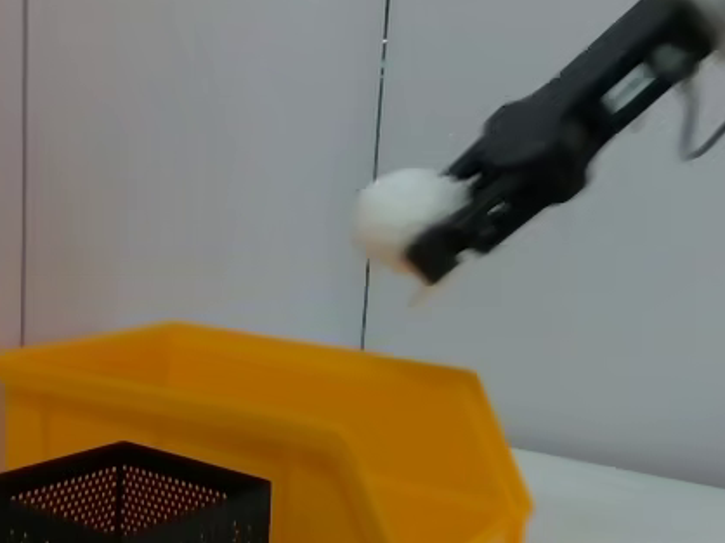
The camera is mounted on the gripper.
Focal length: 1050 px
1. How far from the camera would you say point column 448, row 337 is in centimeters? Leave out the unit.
87.3
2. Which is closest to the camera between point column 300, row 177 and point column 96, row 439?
point column 96, row 439
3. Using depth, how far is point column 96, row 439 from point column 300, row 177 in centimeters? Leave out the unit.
37.4
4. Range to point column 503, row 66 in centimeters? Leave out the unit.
83.5
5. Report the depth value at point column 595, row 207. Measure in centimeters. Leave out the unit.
81.5
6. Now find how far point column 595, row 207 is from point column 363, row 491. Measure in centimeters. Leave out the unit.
48.5
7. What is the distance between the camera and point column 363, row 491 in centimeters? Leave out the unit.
38.1
